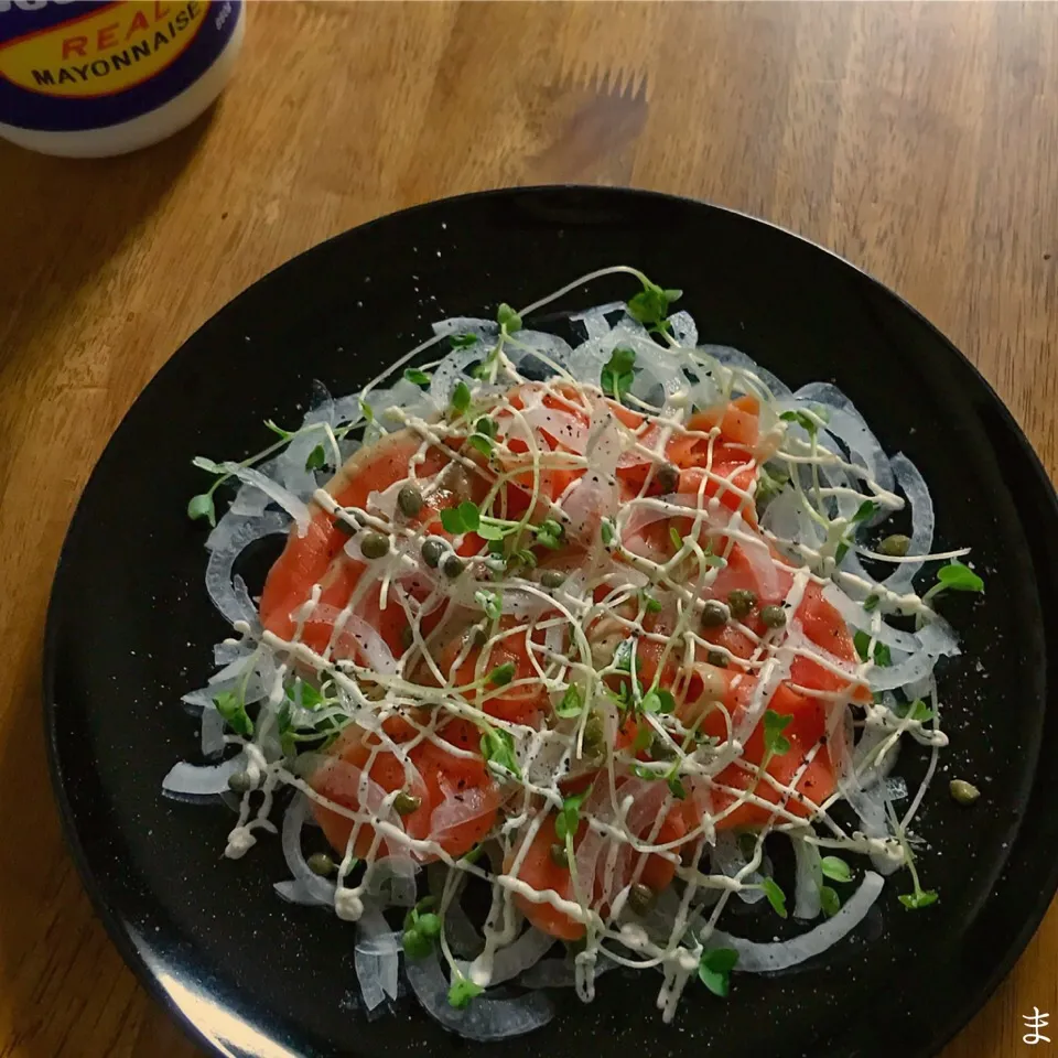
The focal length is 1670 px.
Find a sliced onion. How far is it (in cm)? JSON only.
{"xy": [806, 941], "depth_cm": 40.8}
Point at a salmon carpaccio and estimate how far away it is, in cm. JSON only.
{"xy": [564, 646], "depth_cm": 42.9}
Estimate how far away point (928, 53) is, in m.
0.525
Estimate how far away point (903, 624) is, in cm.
43.8
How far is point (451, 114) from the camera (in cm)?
51.8
